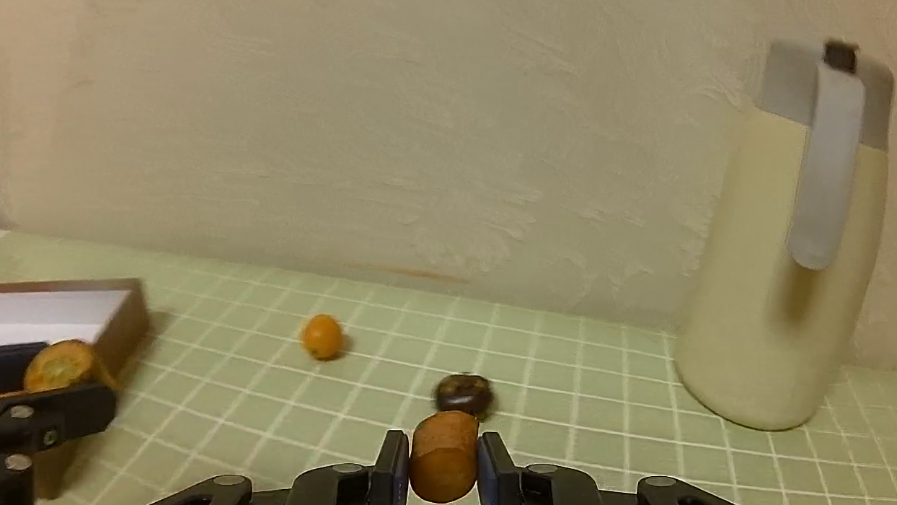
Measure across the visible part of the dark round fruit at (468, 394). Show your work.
Real size ~ 3.9 cm
Edge pixels: (435, 388), (493, 400)
Size in the image = sqrt((493 - 435)**2 + (400 - 388)**2) = 59 px
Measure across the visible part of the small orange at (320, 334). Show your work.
Real size ~ 3.3 cm
Edge pixels: (308, 322), (339, 353)
Size in the image = sqrt((339 - 308)**2 + (353 - 322)**2) = 44 px
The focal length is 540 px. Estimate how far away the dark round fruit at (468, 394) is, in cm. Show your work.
Distance = focal length * real size / size in the image = 540 * 3.9 / 59 = 35.7 cm
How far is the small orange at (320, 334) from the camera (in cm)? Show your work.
Distance = focal length * real size / size in the image = 540 * 3.3 / 44 = 40.5 cm
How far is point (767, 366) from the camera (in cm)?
31.7
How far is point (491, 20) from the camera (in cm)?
38.8
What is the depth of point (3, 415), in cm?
11.7
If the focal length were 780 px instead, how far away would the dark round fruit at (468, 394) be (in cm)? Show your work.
Distance = focal length * real size / size in the image = 780 * 3.9 / 59 = 51.6 cm
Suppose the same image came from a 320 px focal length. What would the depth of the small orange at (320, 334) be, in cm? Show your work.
Distance = focal length * real size / size in the image = 320 * 3.3 / 44 = 24.0 cm
